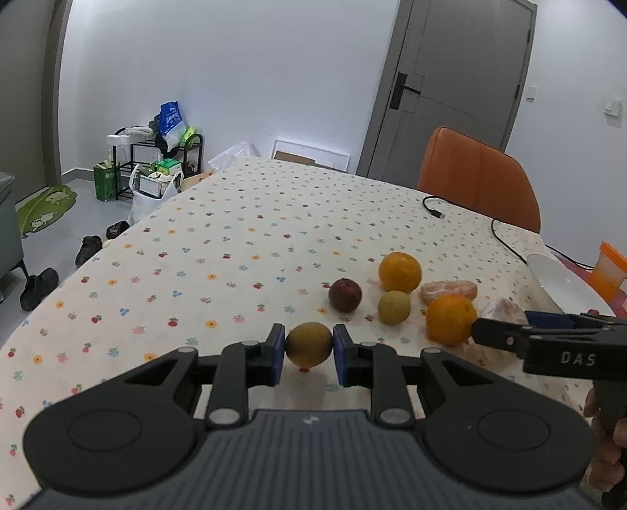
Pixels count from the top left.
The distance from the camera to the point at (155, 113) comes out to 160 cm.
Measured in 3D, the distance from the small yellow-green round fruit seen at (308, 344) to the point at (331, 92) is 169 cm.
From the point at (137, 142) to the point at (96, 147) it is 66 cm.
